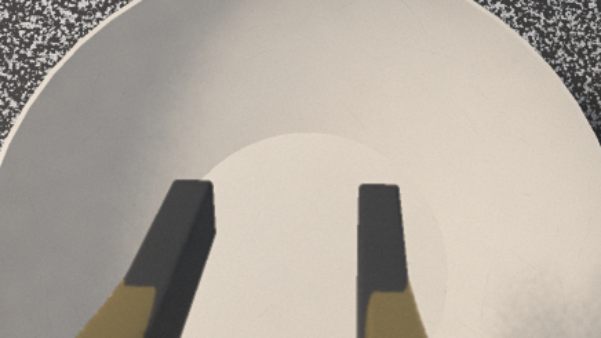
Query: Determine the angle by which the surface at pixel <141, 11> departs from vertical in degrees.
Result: 6
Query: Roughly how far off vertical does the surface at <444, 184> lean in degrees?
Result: 46
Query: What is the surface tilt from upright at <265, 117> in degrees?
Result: 46
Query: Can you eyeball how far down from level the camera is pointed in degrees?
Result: 76
